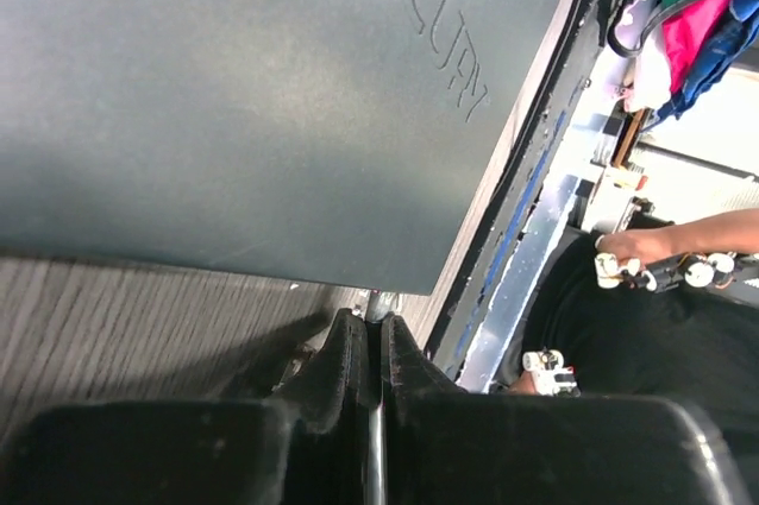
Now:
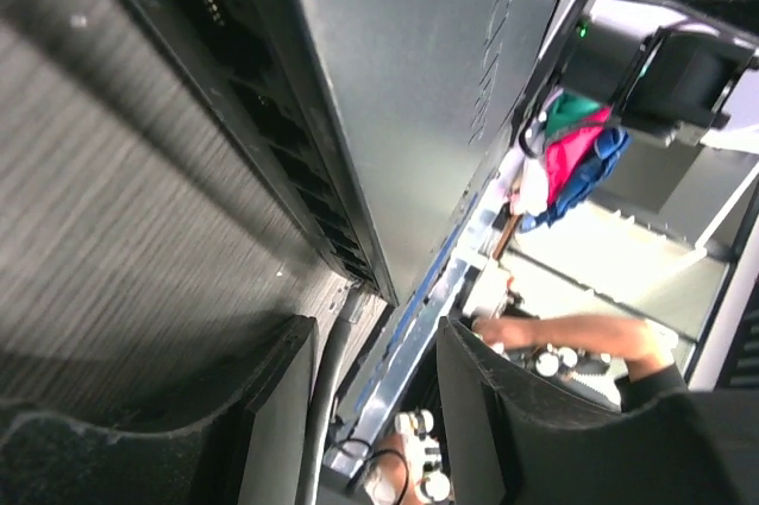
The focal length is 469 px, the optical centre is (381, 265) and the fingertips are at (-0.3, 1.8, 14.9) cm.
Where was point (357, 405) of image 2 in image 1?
[458, 351]
